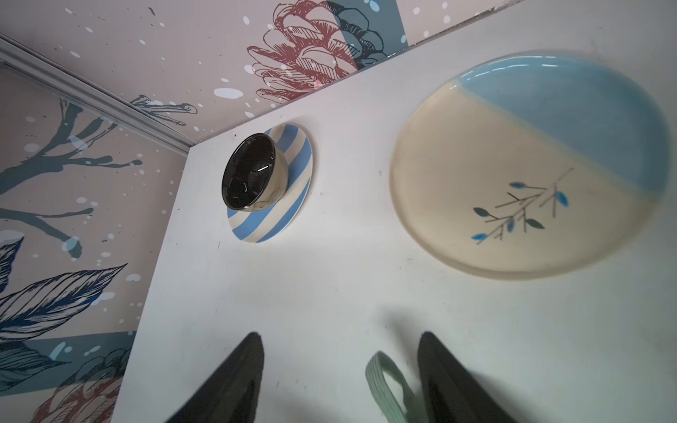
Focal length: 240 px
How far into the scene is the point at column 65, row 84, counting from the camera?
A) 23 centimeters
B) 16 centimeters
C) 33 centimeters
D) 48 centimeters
D

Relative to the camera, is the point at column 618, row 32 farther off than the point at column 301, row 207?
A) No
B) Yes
A

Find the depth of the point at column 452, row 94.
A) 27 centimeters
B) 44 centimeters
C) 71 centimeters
A

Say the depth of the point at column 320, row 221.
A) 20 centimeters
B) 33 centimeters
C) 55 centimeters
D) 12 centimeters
B

